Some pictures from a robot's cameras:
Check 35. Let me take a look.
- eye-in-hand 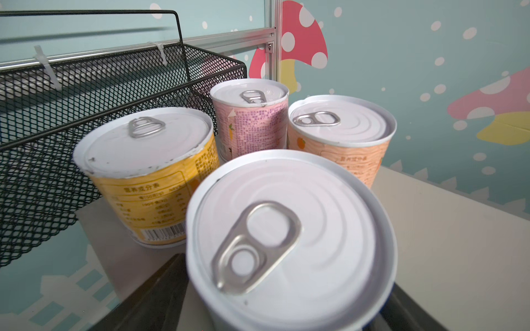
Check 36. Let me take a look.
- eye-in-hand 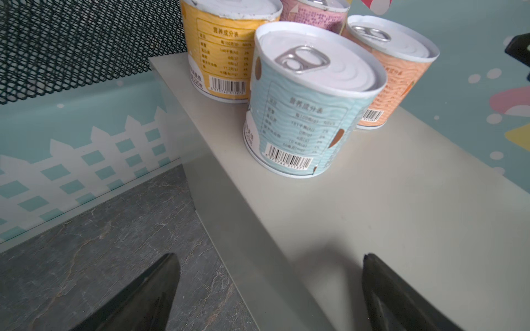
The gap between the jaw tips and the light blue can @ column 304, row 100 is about 0.080 metres.
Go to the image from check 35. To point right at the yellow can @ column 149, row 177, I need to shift 0.058 metres left and 0.039 metres up.
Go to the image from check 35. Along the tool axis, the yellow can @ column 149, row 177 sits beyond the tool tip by 0.018 metres.
